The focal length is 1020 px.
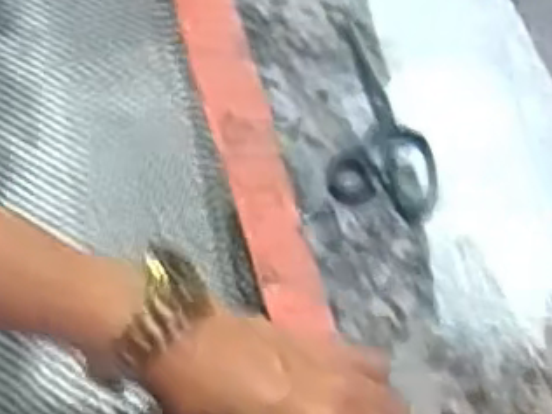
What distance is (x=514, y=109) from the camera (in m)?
0.822

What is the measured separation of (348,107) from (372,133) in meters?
0.038

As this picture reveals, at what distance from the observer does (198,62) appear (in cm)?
66.9

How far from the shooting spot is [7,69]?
0.709 metres

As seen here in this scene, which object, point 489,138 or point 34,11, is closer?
point 34,11

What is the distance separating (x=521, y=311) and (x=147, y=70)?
0.302 meters

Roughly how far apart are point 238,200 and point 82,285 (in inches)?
7.48

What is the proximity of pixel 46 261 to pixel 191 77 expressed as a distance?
0.264m

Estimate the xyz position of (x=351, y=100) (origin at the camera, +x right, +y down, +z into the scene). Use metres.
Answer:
(0.063, -0.088, 0.853)

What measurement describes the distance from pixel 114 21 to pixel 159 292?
32.4 centimetres

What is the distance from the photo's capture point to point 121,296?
425 mm

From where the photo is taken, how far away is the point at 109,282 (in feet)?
1.400

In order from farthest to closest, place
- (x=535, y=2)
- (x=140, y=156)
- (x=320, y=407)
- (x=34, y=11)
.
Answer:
(x=535, y=2)
(x=34, y=11)
(x=140, y=156)
(x=320, y=407)

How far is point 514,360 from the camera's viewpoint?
68.3 cm

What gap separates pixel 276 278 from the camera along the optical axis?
57.1cm

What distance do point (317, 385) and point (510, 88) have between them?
45.7 cm

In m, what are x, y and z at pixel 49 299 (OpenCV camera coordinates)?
(-0.094, 0.039, 0.419)

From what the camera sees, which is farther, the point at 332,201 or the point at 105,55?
the point at 332,201

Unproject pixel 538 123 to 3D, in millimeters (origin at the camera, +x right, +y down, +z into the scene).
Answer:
(204, -65, 806)

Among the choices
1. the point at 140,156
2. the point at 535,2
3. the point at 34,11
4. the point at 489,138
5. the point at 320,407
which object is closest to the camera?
the point at 320,407

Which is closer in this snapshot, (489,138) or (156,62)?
(156,62)

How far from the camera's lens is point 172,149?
649 millimetres

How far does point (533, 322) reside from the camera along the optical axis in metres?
0.701
